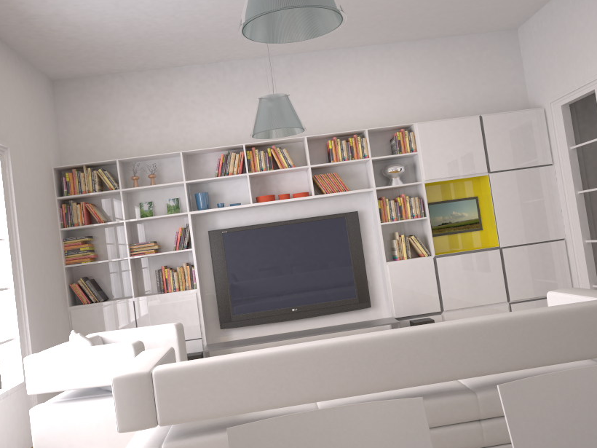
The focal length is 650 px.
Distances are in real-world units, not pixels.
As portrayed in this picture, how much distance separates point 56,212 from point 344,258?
3.07 meters

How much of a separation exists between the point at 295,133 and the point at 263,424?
13.3 feet

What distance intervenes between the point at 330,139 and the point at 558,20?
2670mm

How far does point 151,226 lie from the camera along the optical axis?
709cm

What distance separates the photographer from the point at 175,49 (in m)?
6.67

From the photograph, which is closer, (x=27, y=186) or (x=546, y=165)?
(x=27, y=186)

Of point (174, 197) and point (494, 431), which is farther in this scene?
point (174, 197)

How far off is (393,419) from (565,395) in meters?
0.43

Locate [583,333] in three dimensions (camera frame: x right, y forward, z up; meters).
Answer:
(1.38, 3.11, -0.53)

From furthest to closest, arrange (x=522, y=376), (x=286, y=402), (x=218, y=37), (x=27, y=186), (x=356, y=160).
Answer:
(x=356, y=160)
(x=218, y=37)
(x=27, y=186)
(x=522, y=376)
(x=286, y=402)

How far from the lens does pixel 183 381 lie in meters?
3.00

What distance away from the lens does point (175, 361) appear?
373 cm

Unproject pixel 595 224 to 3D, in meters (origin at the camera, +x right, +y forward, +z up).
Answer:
(3.20, 6.90, -0.01)

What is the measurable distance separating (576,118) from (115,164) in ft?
16.5

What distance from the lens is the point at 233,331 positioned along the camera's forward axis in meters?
7.09

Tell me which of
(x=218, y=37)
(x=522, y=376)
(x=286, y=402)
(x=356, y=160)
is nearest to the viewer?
(x=286, y=402)

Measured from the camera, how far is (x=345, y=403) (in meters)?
3.20

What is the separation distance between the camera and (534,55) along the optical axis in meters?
7.17

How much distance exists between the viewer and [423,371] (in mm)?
3059

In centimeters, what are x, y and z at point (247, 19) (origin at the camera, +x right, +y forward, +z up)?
(-20, 258, 82)

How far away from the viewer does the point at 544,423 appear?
5.11 feet

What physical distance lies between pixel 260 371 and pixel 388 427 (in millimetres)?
1529
